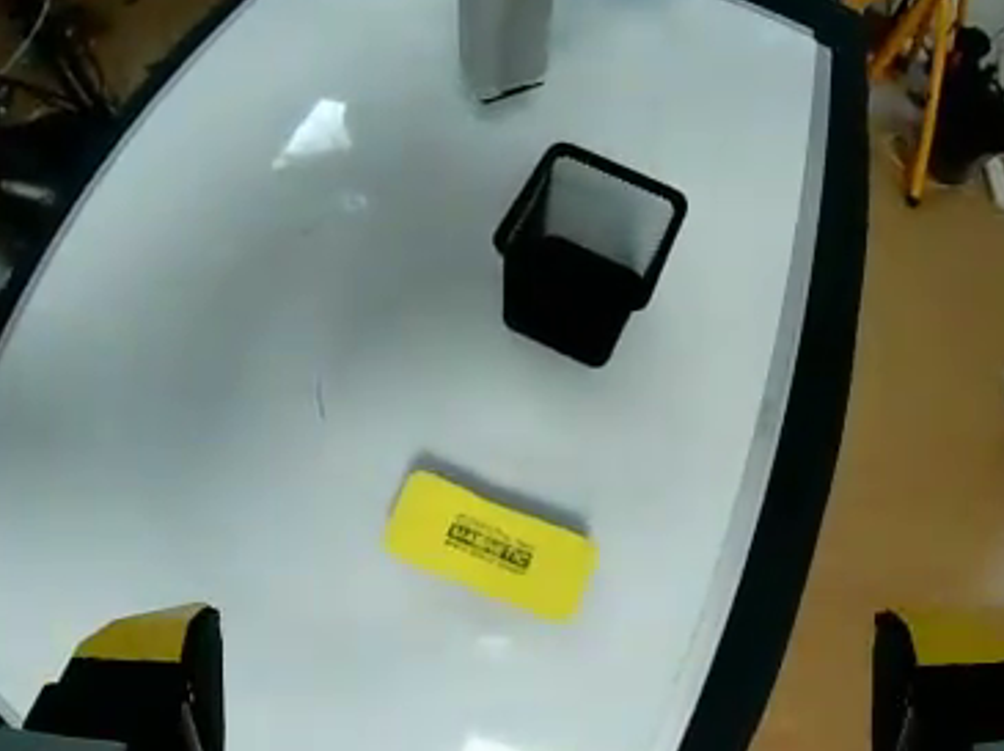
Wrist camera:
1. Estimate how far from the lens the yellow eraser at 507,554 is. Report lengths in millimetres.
The yellow eraser at 507,554 sits about 293 mm away.
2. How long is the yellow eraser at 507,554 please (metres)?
Around 0.110 m long.
